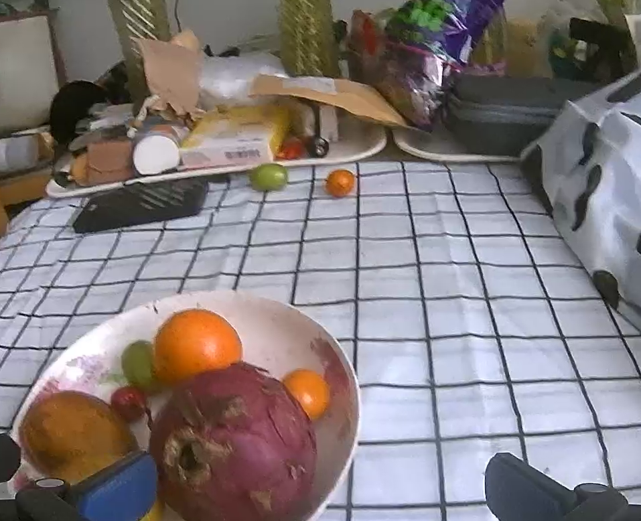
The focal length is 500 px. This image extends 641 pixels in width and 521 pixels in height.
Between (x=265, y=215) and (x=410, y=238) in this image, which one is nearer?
(x=410, y=238)

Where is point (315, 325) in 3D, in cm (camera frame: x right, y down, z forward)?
(-0.3, 3.7, 29.0)

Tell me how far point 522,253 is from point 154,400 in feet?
0.968

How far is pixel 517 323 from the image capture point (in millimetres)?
318

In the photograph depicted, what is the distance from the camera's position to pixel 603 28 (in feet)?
1.677

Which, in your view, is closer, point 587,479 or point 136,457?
point 136,457

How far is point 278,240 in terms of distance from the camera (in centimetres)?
43.0

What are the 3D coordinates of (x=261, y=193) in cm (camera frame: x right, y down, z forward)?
(-6.0, -6.9, 51.0)

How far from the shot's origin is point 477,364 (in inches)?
11.48

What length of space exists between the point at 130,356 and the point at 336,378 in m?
0.129

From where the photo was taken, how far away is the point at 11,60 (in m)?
0.894

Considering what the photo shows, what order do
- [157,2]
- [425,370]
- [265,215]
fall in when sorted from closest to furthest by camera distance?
1. [425,370]
2. [265,215]
3. [157,2]

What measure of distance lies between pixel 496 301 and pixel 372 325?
0.092 meters

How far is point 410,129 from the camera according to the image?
533 millimetres

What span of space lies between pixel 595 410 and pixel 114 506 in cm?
26.1

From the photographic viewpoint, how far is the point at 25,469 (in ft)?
0.747

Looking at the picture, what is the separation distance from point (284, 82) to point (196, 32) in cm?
69.2

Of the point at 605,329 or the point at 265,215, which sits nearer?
the point at 605,329

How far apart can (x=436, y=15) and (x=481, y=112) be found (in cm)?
13.8

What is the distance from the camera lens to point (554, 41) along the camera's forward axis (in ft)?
1.885

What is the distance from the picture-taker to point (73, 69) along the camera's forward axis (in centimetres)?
110.1

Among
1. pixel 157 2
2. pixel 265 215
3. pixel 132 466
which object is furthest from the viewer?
pixel 157 2

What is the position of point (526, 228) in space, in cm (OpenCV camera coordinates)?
(17.7, -3.1, 40.9)
